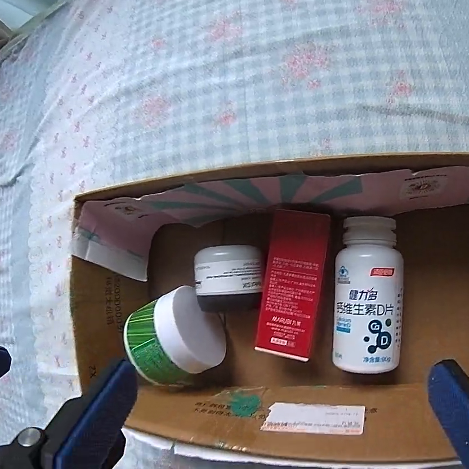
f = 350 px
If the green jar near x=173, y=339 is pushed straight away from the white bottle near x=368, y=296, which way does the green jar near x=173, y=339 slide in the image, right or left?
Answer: left
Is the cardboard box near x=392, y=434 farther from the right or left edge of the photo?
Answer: left
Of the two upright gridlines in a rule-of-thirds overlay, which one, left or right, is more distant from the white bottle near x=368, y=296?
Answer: left
